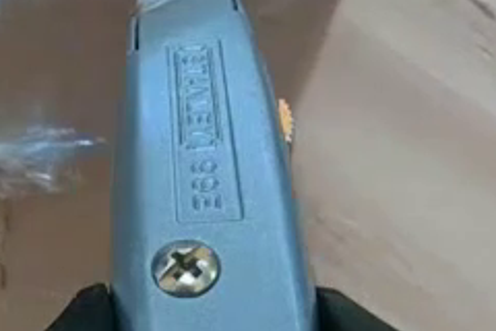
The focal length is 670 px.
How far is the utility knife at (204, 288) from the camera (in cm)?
9.0
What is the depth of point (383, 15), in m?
0.269
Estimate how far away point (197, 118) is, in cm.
10.8
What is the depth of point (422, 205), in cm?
23.7
